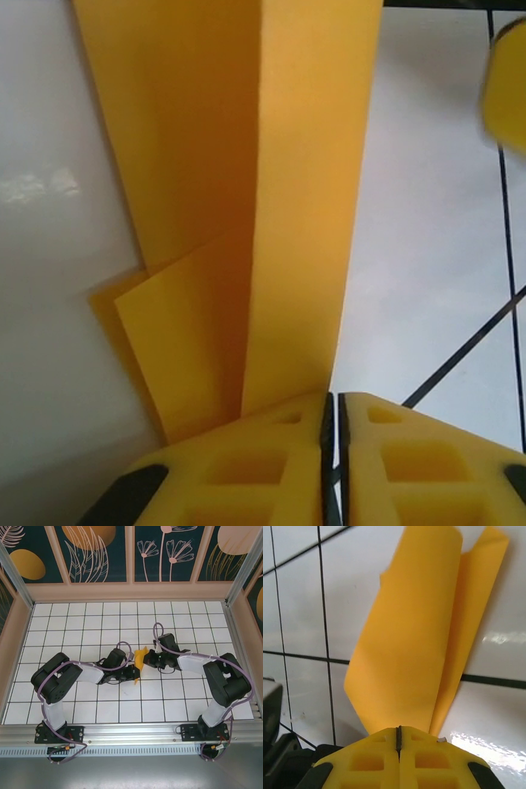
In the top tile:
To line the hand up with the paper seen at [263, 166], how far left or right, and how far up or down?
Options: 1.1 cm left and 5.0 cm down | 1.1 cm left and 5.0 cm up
1.1 cm left and 5.0 cm up
